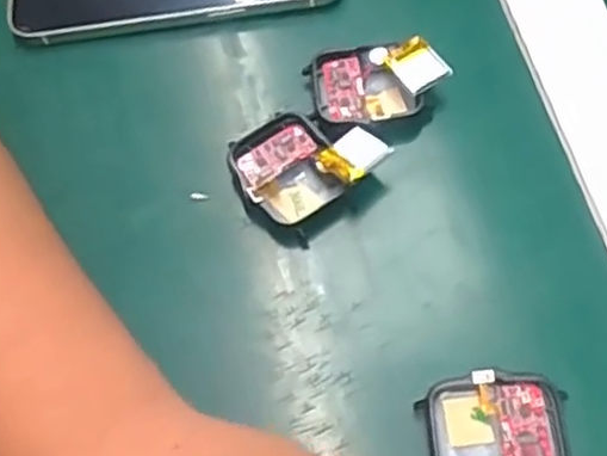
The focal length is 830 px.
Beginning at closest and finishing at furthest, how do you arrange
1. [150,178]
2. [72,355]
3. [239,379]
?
[72,355], [239,379], [150,178]

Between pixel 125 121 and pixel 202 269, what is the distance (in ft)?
0.256

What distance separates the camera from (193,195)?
12.65 inches

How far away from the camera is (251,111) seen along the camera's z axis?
33.6 cm

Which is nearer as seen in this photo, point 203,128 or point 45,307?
point 45,307

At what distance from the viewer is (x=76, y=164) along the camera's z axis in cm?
33.9

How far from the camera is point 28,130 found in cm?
34.6

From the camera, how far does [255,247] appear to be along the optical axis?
0.311 meters

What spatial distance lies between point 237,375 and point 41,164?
0.406 ft

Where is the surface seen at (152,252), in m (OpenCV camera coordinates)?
(-0.057, 0.009, 0.315)

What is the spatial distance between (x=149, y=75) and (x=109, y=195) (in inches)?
2.30

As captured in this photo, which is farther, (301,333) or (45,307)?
(301,333)

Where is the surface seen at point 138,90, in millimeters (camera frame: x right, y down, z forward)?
(-70, -59, 350)

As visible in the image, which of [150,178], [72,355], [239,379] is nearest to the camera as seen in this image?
[72,355]

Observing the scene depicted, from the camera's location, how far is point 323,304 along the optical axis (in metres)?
0.300

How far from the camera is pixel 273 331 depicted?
0.298 meters

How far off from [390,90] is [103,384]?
161 millimetres

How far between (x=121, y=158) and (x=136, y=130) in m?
0.014

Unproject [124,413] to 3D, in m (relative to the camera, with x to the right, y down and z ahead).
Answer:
(-0.051, 0.053, 0.242)

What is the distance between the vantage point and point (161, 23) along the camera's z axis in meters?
0.351

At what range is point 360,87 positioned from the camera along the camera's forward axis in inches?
12.97

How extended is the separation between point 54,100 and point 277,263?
0.411 ft

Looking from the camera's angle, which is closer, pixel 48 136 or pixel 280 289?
pixel 280 289
